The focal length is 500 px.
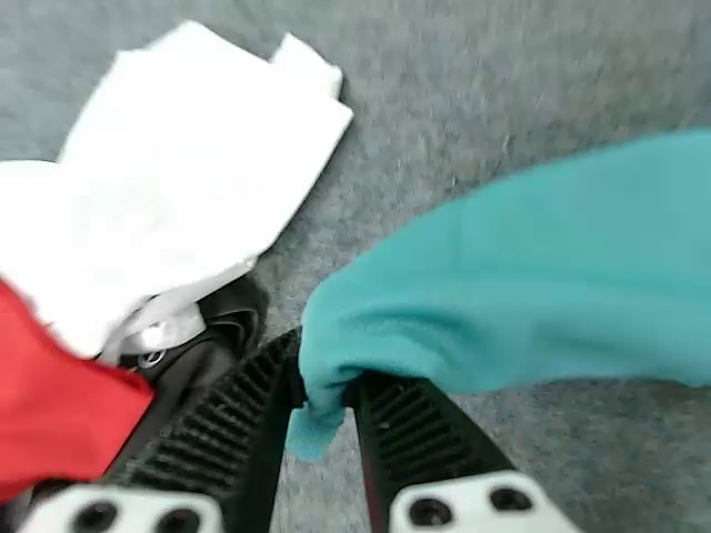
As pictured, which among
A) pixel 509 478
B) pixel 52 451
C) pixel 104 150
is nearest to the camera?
pixel 509 478

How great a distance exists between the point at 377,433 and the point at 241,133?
218 millimetres

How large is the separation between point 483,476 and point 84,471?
21.4 centimetres

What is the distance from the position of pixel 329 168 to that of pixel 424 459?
214 mm

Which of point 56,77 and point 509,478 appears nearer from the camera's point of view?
point 509,478

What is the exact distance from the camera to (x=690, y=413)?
0.844 ft

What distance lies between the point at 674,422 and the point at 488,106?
189 mm

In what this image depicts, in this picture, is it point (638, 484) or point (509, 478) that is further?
point (638, 484)

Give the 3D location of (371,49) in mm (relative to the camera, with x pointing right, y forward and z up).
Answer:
(17, 277, 116)

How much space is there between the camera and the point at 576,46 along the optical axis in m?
0.26

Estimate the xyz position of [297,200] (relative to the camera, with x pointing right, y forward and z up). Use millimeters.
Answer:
(-24, 274, 33)

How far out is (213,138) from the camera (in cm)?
27.9

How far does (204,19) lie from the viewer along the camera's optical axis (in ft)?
0.96

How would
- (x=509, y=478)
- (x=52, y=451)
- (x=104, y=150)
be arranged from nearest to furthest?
1. (x=509, y=478)
2. (x=52, y=451)
3. (x=104, y=150)

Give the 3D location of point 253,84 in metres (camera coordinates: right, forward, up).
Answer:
(-0.048, 0.278, 0.097)

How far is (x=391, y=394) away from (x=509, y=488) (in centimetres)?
3.6

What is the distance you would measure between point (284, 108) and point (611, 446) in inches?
9.79

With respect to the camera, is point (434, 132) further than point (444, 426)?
Yes

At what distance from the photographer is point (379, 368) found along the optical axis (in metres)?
0.12

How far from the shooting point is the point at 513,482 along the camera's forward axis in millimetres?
76

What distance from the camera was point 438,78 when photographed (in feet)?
0.89

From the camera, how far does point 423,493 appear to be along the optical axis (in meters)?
0.08

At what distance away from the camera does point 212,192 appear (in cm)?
27.5
